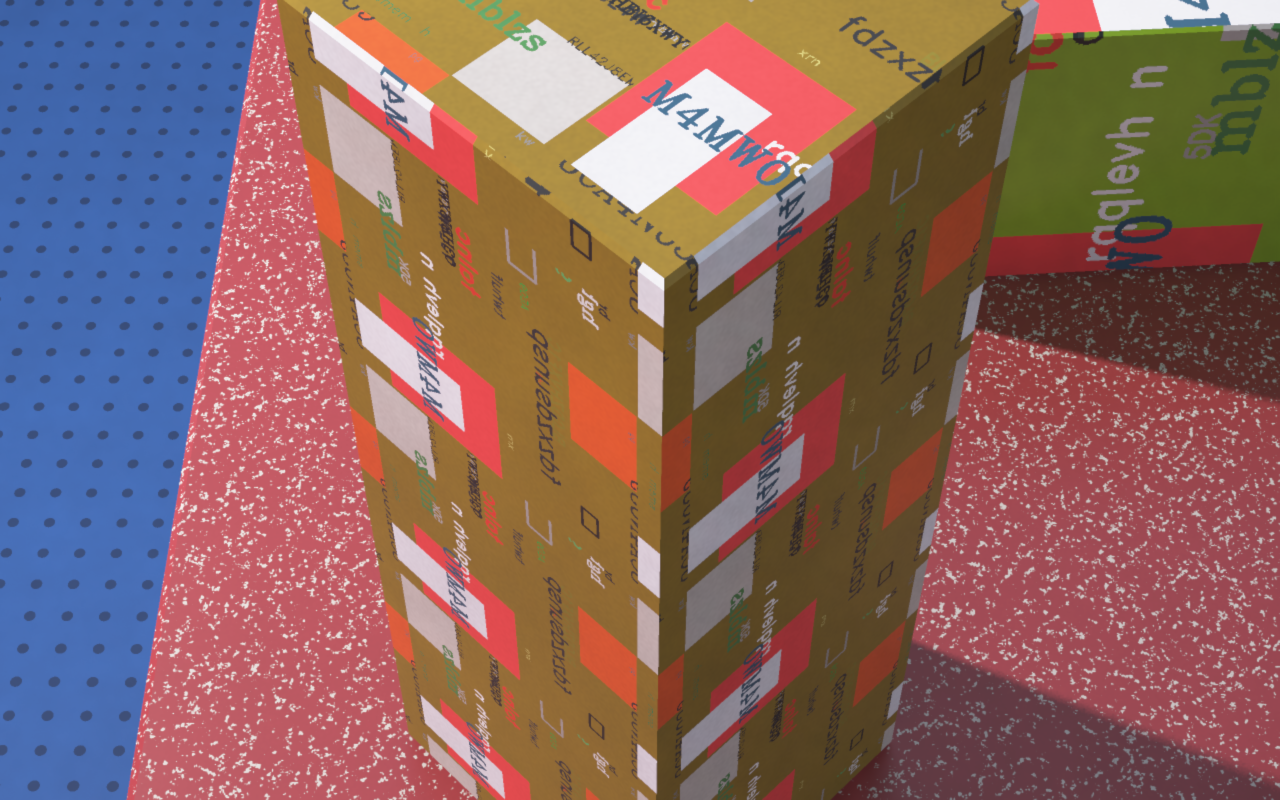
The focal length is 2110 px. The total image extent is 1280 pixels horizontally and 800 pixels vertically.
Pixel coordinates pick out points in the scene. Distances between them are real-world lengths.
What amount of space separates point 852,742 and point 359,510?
120mm

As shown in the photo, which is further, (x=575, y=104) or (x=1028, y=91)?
(x=1028, y=91)

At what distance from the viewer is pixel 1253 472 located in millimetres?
455

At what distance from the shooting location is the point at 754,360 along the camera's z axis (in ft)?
0.859

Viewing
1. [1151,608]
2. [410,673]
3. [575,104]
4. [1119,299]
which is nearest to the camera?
[575,104]

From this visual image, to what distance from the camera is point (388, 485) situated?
339 mm

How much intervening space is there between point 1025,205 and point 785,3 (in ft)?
0.719

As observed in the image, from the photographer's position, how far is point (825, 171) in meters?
0.245

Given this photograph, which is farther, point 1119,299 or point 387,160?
point 1119,299

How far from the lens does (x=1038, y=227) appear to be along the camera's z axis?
0.475 m

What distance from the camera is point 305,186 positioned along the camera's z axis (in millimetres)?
506

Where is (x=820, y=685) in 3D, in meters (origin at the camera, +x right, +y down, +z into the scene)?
(0.031, 0.049, 0.360)

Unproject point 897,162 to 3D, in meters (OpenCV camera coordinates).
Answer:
(0.032, -0.029, 0.259)

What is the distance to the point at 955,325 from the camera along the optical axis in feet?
1.004

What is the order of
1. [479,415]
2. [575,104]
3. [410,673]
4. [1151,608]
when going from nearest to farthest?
[575,104] → [479,415] → [410,673] → [1151,608]

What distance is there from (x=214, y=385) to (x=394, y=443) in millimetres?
155

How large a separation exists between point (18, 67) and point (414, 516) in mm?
1363

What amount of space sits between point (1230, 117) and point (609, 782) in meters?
0.209

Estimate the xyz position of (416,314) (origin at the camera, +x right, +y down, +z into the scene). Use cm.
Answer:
(-3.1, -1.2, 28.9)

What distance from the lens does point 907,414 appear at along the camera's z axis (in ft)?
1.027

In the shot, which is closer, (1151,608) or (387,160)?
(387,160)

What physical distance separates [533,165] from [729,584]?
3.22 inches

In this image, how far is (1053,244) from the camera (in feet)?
1.576
